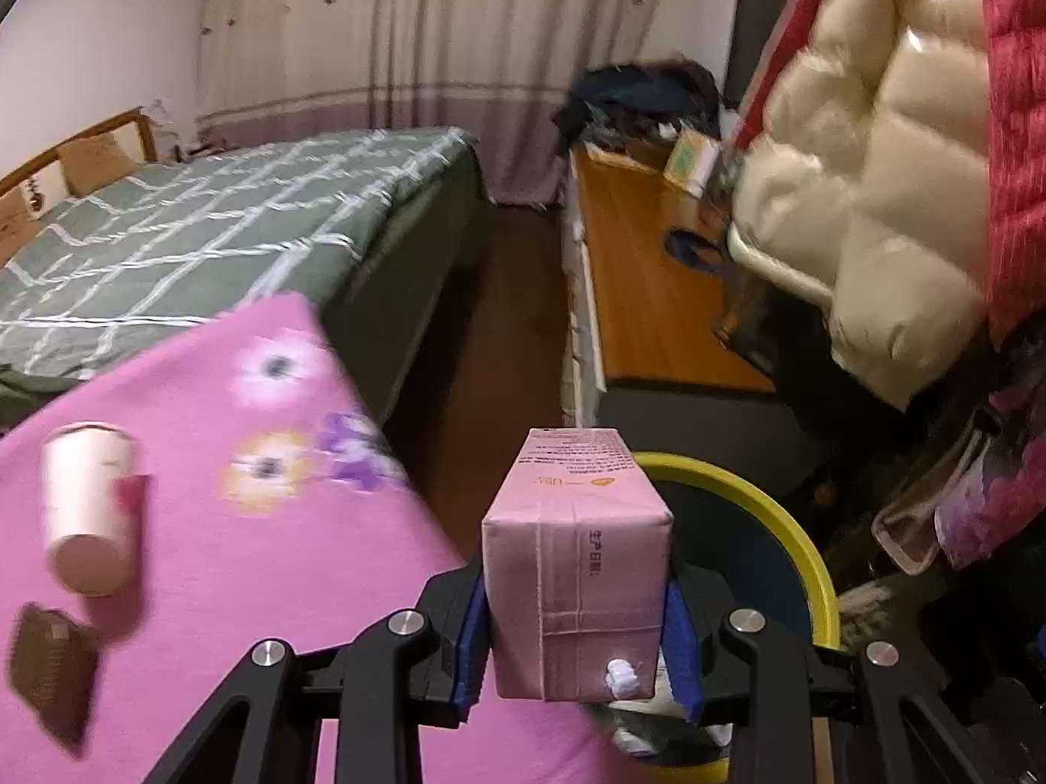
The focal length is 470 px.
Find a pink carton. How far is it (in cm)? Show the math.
Position in the image: (574, 532)
Edge pixels: (484, 564), (667, 564)
Span in pixels = 667 − 484 = 183 px
Physical span ≈ 3.7 cm
Depth = focal length × physical span / span in pixels = 470 × 3.7 / 183 = 9.5 cm
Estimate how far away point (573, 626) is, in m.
0.088
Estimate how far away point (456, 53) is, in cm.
202.3
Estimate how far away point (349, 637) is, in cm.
17.8
